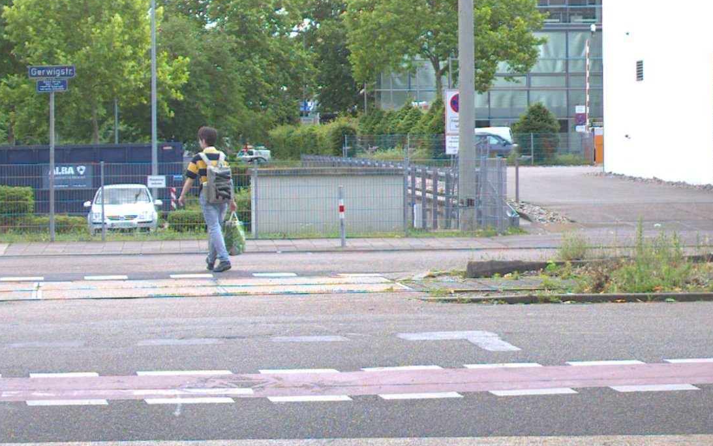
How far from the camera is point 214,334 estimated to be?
17.8 meters

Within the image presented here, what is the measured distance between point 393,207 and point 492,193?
4334 mm

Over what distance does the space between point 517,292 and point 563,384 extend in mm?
9610

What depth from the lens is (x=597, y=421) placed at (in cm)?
1237

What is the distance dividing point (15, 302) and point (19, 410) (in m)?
10.0

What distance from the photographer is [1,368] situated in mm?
15322

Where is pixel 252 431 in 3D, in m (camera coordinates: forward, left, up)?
(11.99, 0.56, -1.11)

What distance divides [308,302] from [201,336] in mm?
4283

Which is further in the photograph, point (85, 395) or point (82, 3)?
point (82, 3)

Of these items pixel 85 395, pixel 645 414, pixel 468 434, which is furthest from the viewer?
pixel 85 395

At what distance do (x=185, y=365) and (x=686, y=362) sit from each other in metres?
3.45

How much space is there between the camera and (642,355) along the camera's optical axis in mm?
15957

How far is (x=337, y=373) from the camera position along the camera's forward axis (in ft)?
49.2

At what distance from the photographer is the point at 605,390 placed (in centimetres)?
1381

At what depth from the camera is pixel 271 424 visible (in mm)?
12265

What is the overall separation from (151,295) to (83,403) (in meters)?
10.3

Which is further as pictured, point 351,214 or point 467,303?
point 351,214

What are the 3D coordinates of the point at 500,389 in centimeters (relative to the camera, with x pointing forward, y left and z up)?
(1404, -90, -104)

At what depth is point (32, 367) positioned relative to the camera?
15.4 metres

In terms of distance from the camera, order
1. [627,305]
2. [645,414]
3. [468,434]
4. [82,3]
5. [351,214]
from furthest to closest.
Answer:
[82,3], [351,214], [627,305], [645,414], [468,434]

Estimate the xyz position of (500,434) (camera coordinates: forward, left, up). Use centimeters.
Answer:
(1198, -77, -113)

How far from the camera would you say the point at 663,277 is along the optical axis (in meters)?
22.6

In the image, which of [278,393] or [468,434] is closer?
[468,434]
